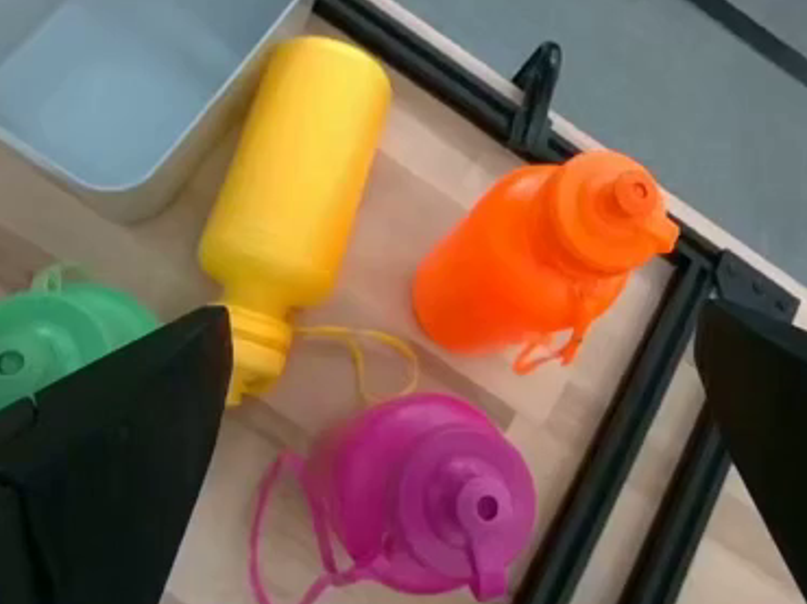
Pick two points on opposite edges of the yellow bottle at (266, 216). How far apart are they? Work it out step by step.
True span ≈ 6.9 cm
Opposite edges: (216, 200), (346, 244)
Span in the image = sqrt((346 - 216)^2 + (244 - 200)^2) = 137 px
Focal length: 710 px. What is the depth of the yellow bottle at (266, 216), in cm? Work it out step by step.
Depth = focal length * true span / span in the image = 710 * 6.9 / 137 = 35.8 cm
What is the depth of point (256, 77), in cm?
38.9
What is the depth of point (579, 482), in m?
0.41
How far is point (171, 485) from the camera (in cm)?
8.7
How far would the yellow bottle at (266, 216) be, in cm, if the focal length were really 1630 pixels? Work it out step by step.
Depth = focal length * true span / span in the image = 1630 * 6.9 / 137 = 82.1 cm
